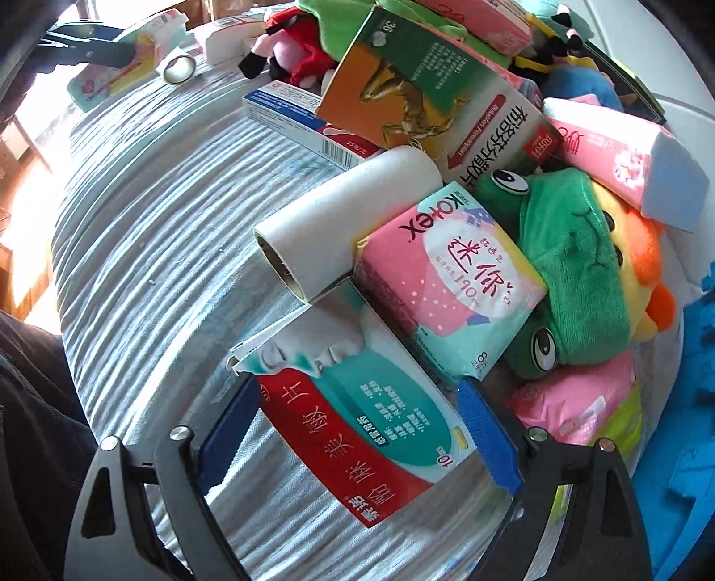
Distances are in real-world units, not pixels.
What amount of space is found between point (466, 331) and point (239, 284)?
0.121 meters

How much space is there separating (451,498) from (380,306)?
0.395 feet

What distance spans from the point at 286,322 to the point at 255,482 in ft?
0.288

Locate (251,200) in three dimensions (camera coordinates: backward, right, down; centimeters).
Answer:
(-16.4, -6.9, -6.8)

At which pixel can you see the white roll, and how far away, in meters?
(339, 223), 0.120 meters

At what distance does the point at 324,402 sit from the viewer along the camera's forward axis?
0.378 ft

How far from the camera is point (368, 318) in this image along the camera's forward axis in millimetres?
130

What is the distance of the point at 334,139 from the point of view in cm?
16.3

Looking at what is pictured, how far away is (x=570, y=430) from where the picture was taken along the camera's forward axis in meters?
0.104

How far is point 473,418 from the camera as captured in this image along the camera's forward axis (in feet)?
0.308

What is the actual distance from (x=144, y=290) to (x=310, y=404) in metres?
0.128

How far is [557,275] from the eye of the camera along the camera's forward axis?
0.362 ft

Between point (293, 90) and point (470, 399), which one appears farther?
point (293, 90)

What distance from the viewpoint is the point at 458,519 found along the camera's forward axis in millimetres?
119

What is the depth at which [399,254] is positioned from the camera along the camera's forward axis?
115mm

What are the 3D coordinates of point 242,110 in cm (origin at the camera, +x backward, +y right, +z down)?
(-19.2, -10.5, -17.9)

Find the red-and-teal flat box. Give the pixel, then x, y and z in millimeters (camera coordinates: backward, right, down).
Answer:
[357, 415], at (-114, 0, 50)

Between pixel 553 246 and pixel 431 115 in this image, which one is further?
pixel 431 115

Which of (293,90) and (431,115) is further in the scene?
(293,90)

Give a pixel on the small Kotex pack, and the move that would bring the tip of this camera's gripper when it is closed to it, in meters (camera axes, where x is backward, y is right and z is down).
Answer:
(452, 281), offset (0.017, 0.039, -0.046)

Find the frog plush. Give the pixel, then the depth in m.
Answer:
(576, 267), 0.101 m
